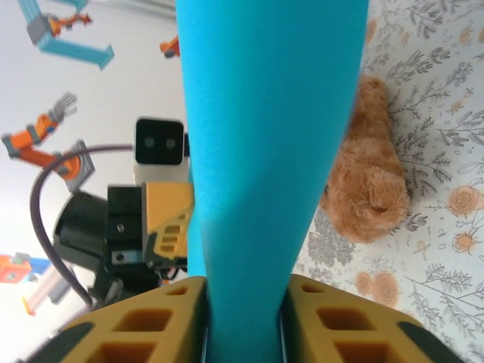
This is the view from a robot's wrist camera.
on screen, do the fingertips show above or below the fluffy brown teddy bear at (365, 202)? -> below
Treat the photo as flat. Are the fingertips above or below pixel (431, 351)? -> above
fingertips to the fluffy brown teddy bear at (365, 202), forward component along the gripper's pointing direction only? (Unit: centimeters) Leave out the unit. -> 20.2
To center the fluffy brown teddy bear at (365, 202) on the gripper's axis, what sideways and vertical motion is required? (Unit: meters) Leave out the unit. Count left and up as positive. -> -0.129, -0.086
